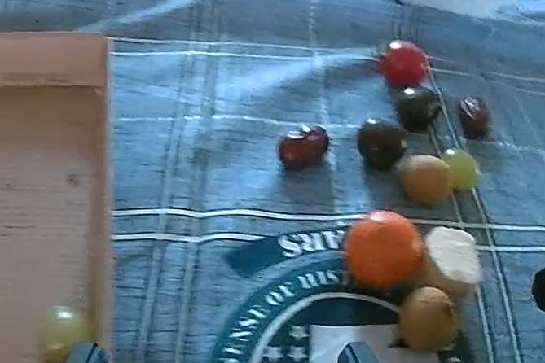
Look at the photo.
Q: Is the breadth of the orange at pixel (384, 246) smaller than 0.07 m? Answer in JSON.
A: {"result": true}
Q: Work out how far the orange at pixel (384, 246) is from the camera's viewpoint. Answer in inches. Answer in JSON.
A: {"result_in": 8}
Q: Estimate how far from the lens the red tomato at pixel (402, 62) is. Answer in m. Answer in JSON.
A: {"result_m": 0.30}
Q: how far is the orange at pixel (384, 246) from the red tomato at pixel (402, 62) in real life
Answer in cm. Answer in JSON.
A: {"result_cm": 15}
